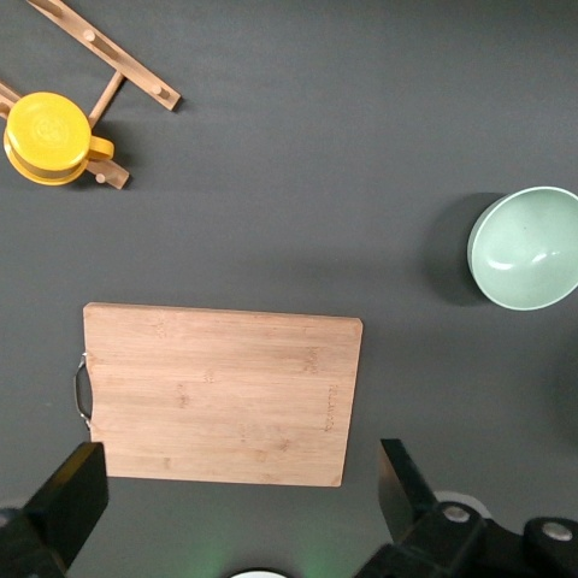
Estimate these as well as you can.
What is the fingertip distance to the wooden cutting board at (210,396)?
(a) 98 millimeters
(b) 427 millimeters
(c) 204 millimeters
(d) 894 millimeters

b

